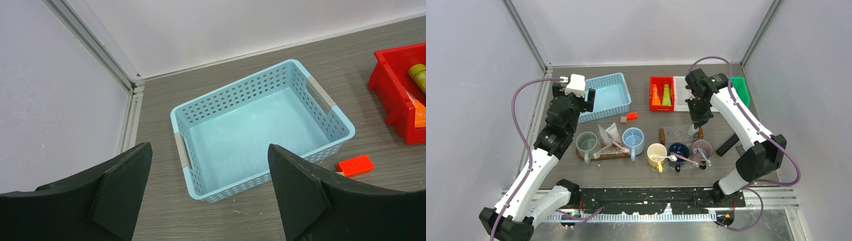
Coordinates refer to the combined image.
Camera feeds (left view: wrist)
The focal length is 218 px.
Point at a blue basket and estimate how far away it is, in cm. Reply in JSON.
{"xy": [252, 145], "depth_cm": 46.8}
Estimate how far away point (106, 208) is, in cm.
8.7
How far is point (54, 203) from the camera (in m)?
0.058
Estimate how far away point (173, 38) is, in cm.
58.9
